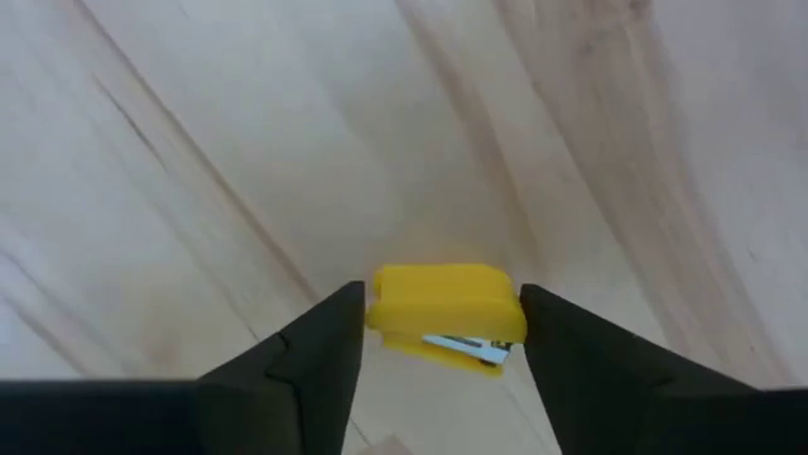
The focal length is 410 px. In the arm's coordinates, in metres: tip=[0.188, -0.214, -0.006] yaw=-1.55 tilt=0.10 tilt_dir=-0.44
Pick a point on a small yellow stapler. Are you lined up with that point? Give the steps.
Small yellow stapler: pixel (445, 303)
Spot straight below the gripper: (443, 299)
Gap right in the picture ≈ -0.003 m
Gap up in the picture ≈ 0.007 m
Picture right, in the arm's axes = (cos(yaw), sin(yaw)) = (cos(-1.55), sin(-1.55)) = (0.021, -1.000)
Picture up, in the arm's axes = (-sin(yaw), cos(yaw)) = (1.000, 0.021)
Move = gap right × picture right + gap up × picture up = -0.003 × (0.021, -1.000) + 0.007 × (1.000, 0.021) = (0.007, 0.003) m
Goal = tip + move = (0.188, -0.214) + (0.007, 0.003) = (0.195, -0.211) m
Length of the move = √(0.007² + 0.003²) = 0.008 m
Lined up (within 0.02 m)? 0.008 < 0.02, so yes
